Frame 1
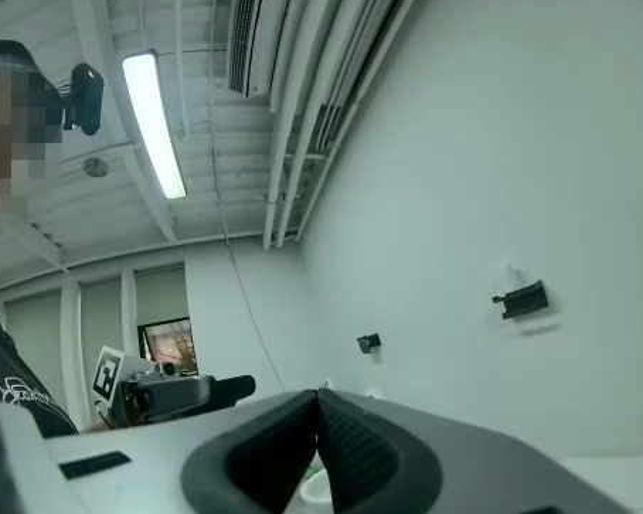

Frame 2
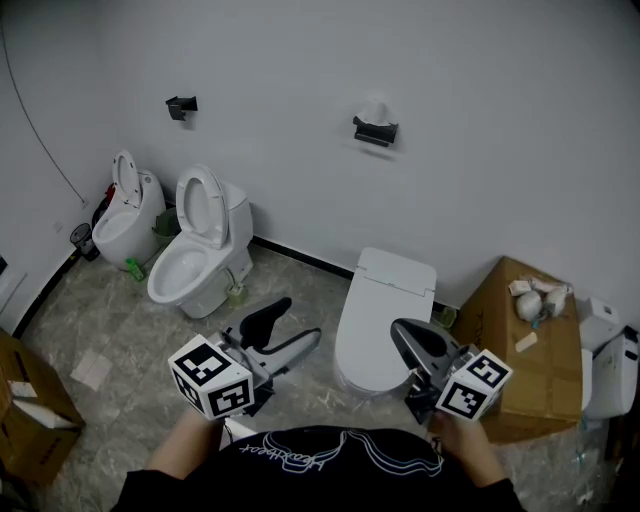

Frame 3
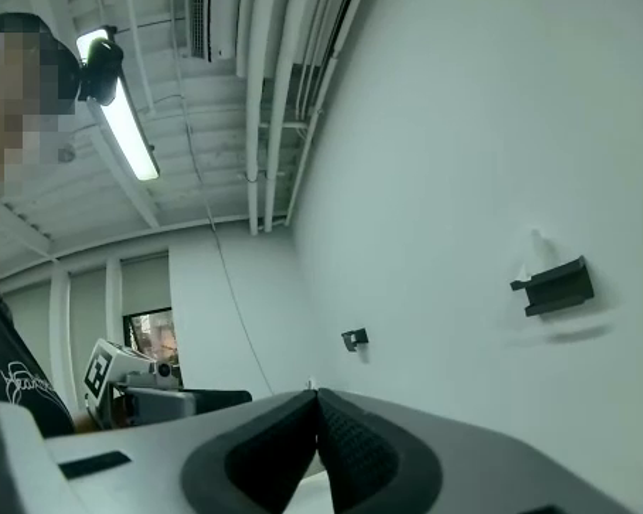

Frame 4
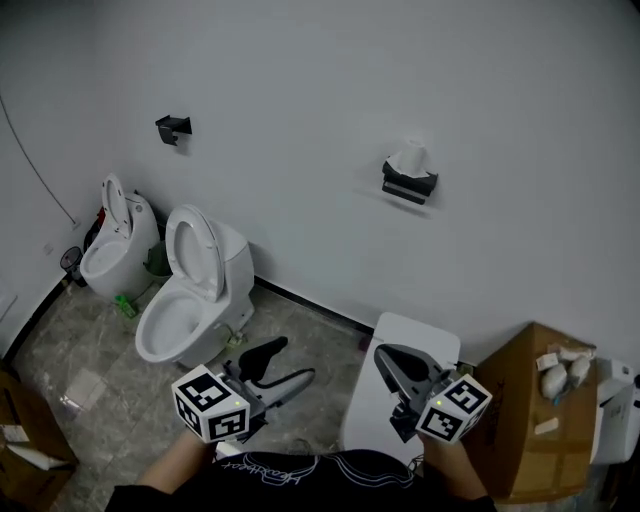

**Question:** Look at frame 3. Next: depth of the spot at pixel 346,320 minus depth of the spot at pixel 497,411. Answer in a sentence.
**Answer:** The additional distance from the camera to the spot at pixel 346,320, beyond the spot at pixel 497,411, is 1.05 m.

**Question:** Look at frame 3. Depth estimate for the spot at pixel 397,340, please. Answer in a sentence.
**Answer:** The spot at pixel 397,340 appears at a camera distance of 0.98 m.

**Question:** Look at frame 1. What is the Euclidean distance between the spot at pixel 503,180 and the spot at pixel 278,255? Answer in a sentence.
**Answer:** Between the spot at pixel 503,180 and the spot at pixel 278,255, the distance is 2.53 m.

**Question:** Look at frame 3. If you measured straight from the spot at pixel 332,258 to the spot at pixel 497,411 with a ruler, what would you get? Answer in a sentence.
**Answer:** The actual distance between the spot at pixel 332,258 and the spot at pixel 497,411 is close to 1.35 m.

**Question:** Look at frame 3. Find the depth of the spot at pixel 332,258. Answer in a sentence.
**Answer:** The estimated depth of the spot at pixel 332,258 from the camera is 1.63 m.

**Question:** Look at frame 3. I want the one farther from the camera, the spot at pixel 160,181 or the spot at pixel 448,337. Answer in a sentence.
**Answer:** Looking at the spot at pixel 160,181 and the spot at pixel 448,337, the one further back is the spot at pixel 160,181.

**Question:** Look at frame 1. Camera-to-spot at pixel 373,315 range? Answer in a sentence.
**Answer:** The estimated depth of the spot at pixel 373,315 from the camera is 1.54 m.

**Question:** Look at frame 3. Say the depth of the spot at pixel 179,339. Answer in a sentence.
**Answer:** The spot at pixel 179,339 has a depth from the camera of 1.95 m.

